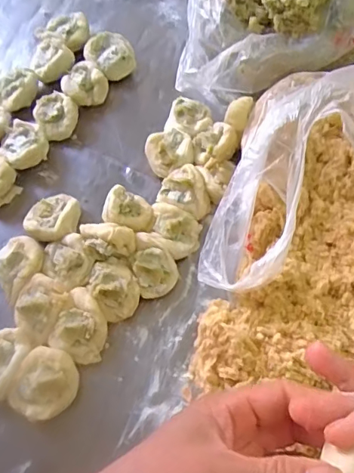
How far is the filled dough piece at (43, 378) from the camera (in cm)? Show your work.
Endpoints: (63, 350), (29, 419)
Actual size ≈ 6.1 cm
Size in pixels = √((63 - 29)² + (419 - 350)²) = 77 px
Focal length ≈ 470 px
Distance from the camera = focal length × actual size / size in pixels = 470 × 6.1 / 77 = 37.2 cm
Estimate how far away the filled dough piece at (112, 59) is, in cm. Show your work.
Endpoints: (91, 36), (131, 73)
Actual size ≈ 6.0 cm
Size in pixels = √((131 - 91)² + (73 - 36)²) = 54 px
Distance from the camera = focal length × actual size / size in pixels = 470 × 6.0 / 54 = 52.2 cm
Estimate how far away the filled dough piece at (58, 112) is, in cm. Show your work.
Endpoints: (55, 90), (55, 141)
Actual size ≈ 5.3 cm
Size in pixels = 141 - 90 = 51 px
Distance from the camera = focal length × actual size / size in pixels = 470 × 5.3 / 51 = 48.8 cm
